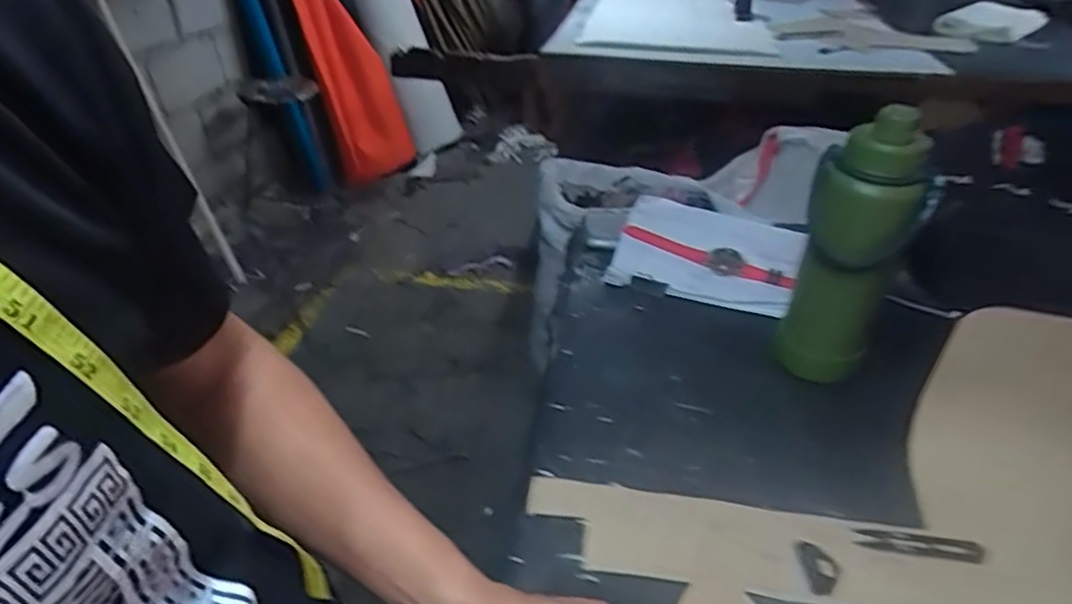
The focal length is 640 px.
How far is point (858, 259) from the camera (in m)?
0.593
